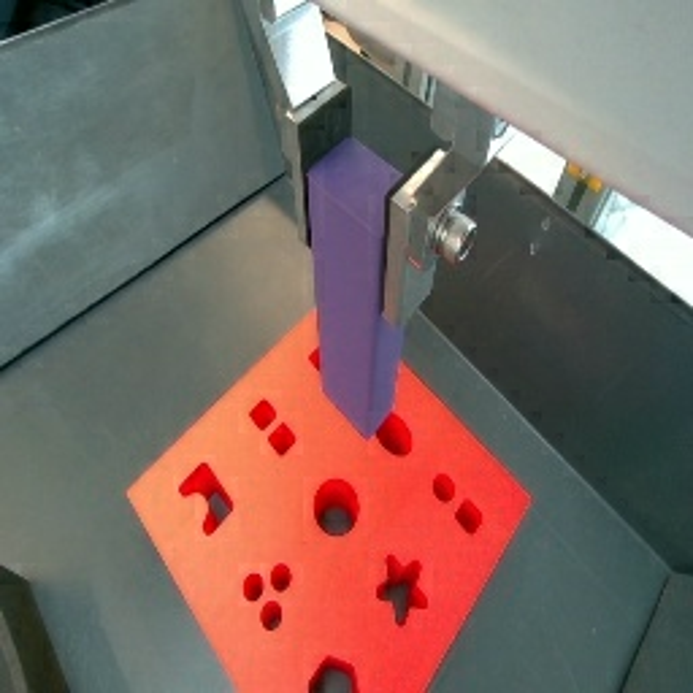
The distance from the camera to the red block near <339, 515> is 37cm.
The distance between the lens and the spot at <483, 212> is 40cm.
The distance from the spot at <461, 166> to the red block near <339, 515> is 30cm.
